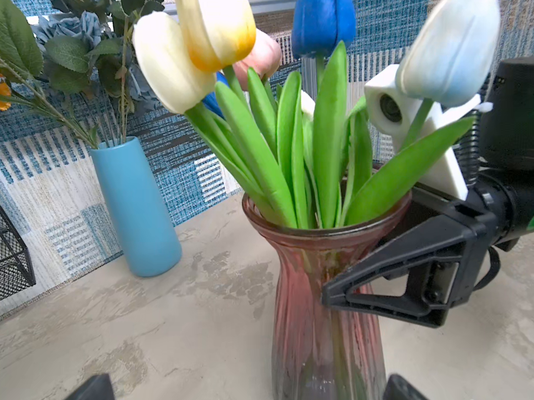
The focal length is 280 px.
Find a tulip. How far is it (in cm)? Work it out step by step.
Location: (214, 12)
Opposite edges: (182, 33), (253, 17)
Span in pixels = sqrt((253 - 182)^2 + (33 - 17)^2) = 73 px
Real span ≈ 3.1 cm
Depth = focal length * real span / span in pixels = 280 * 3.1 / 73 = 11.9 cm
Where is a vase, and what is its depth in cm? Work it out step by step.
Location: (133, 199)
Opposite edges: (112, 146), (161, 273)
Span in pixels = sqrt((161 - 112)^2 + (273 - 146)^2) = 136 px
Real span ≈ 21.1 cm
Depth = focal length * real span / span in pixels = 280 * 21.1 / 136 = 43.4 cm
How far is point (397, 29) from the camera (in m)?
0.629
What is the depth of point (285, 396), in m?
0.234
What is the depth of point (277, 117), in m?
0.162
